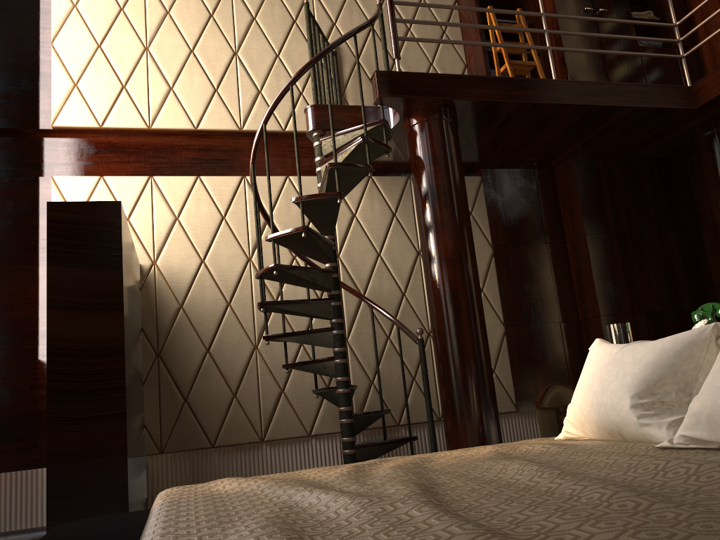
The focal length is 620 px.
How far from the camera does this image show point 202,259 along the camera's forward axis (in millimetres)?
4070

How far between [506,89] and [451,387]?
1789 millimetres

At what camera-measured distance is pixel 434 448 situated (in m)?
3.42

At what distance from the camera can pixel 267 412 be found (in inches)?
155

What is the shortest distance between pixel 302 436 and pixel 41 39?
123 inches

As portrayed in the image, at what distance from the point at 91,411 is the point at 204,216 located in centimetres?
181

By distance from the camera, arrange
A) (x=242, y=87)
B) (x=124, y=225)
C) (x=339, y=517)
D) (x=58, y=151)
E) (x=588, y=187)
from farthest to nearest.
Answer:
(x=588, y=187)
(x=242, y=87)
(x=58, y=151)
(x=124, y=225)
(x=339, y=517)

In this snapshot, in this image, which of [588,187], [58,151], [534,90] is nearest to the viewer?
[534,90]

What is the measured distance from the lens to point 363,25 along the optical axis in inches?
146

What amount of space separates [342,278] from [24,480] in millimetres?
2241

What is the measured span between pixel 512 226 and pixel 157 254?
8.44 ft

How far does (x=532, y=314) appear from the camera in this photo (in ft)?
15.1

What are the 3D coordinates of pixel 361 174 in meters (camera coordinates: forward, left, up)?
(3.50, -0.01, 0.54)

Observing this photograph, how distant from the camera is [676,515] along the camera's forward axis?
0.78 m

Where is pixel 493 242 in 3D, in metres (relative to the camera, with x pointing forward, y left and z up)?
(4.66, -1.00, 0.21)

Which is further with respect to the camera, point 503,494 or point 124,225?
point 124,225

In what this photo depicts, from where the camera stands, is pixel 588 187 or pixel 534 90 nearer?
pixel 534 90

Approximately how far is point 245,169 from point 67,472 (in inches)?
96.0

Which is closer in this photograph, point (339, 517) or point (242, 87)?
point (339, 517)

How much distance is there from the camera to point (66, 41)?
415 centimetres

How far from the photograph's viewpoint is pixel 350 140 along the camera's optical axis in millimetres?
3752

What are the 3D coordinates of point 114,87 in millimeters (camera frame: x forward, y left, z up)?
(4159, 1639, 1217)

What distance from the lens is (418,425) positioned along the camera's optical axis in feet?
13.8
